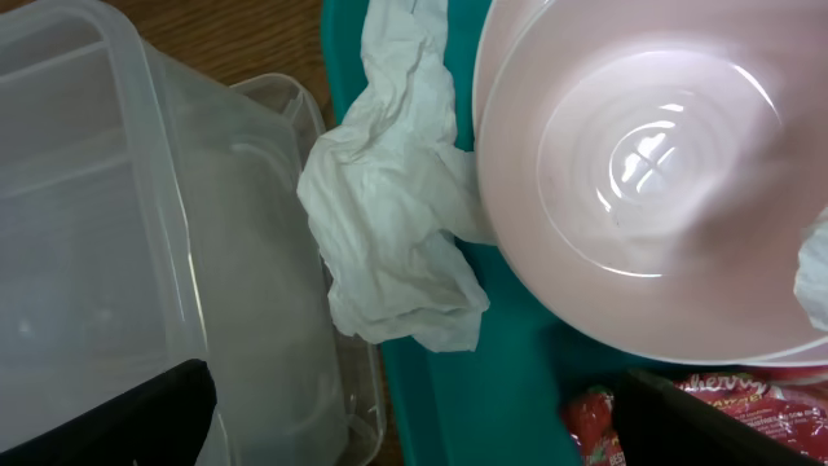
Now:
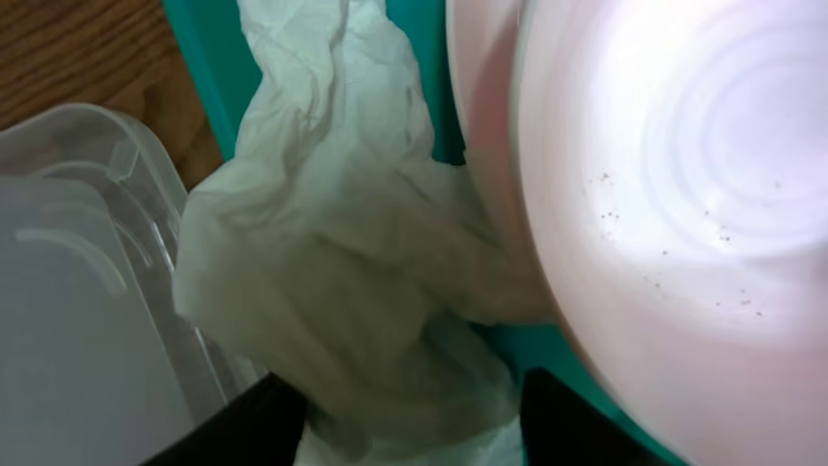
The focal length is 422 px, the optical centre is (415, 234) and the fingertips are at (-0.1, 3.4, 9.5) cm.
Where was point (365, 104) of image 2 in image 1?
[421, 109]
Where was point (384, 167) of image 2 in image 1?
[425, 145]
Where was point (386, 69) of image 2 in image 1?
[436, 92]
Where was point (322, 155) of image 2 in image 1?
[392, 132]
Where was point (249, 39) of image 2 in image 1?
[364, 62]
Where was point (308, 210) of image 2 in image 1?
[378, 160]
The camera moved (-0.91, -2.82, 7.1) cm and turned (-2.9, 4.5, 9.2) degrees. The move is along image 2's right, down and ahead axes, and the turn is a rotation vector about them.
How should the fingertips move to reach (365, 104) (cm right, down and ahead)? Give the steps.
In image 1: (421, 109)
Lens distortion: small
With the camera's turn undone = (421, 109) rotated by (2.9, -4.5, -9.2) degrees = (366, 88)
Disparity in y = 88 - 104 = -16 px
Pixels from centre = 88 - 234 = -146 px
Depth = (focal length * move down - pixels from centre * move ahead) / disparity = (422 * (-2.82) - (-146) * 7.1) / (-16) = (-1190.04 - (-1036.6)) / (-16) = -153.44 / (-16) = 9.6 cm
Right of the camera = (x - centre x) * depth / focal length = (365 - 415) * 9.6 / 422 = -1.1 cm
Down from the camera = (y - centre y) * depth / focal length = (104 - 234) * 9.6 / 422 = -3.0 cm
From the fingertips = (right, down, depth) - fingertips = (-1.1, -3.0, 9.6) - (-0.1, 3.4, 9.5) = (-1.0, -6.4, 0.1) cm
Would closing now pinch that exact spot? no
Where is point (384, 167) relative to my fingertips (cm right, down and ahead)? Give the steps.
In image 1: (425, 145)
Lens distortion: small
With the camera's turn undone = (425, 145) rotated by (2.9, -4.5, -9.2) degrees = (376, 124)
Disparity in y = 124 - 167 = -43 px
Pixels from centre = 124 - 234 = -110 px
Depth = (focal length * move down - pixels from centre * move ahead) / disparity = (422 * (-2.82) - (-110) * 7.1) / (-43) = (-1190.04 - (-781)) / (-43) = -409.04 / (-43) = 9.5 cm
Right of the camera = (x - centre x) * depth / focal length = (384 - 415) * 9.5 / 422 = -0.7 cm
Down from the camera = (y - centre y) * depth / focal length = (167 - 234) * 9.5 / 422 = -1.5 cm
From the fingertips = (right, down, depth) - fingertips = (-0.7, -1.5, 9.5) - (-0.1, 3.4, 9.5) = (-0.6, -4.9, 0.0) cm
Would closing now pinch that exact spot? no
